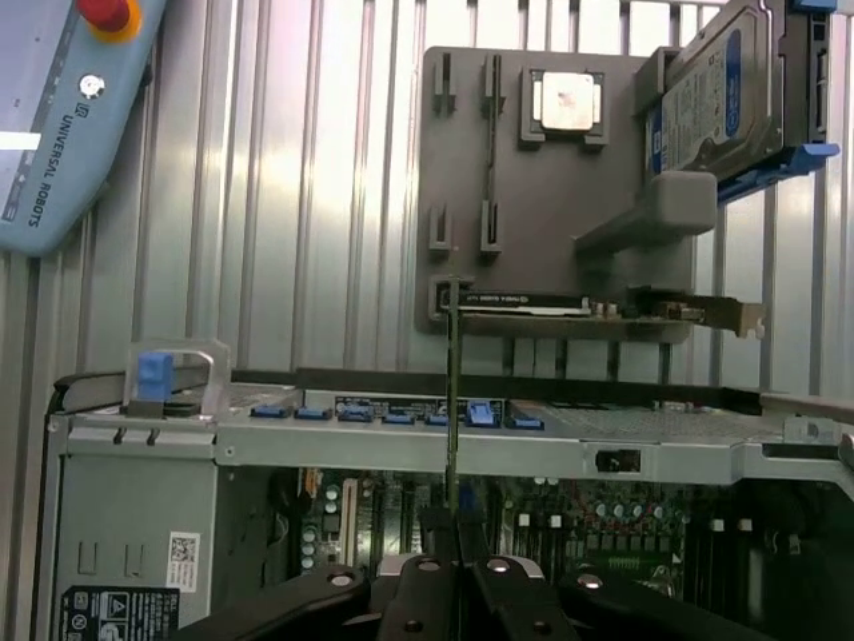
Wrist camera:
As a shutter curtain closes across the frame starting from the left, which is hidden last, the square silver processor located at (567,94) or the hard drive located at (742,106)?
The hard drive

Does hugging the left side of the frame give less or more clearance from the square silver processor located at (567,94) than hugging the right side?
More

